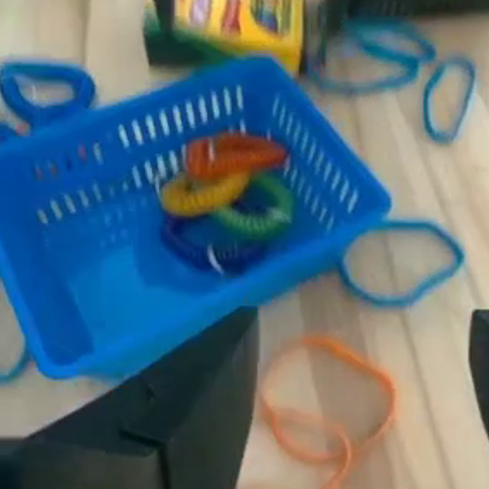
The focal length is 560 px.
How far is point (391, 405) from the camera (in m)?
0.25
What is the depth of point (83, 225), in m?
0.28
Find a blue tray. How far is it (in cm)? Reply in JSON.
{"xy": [113, 301], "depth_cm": 26.5}
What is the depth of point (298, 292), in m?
0.28
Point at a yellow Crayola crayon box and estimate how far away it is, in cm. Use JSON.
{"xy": [241, 7], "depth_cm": 35.5}
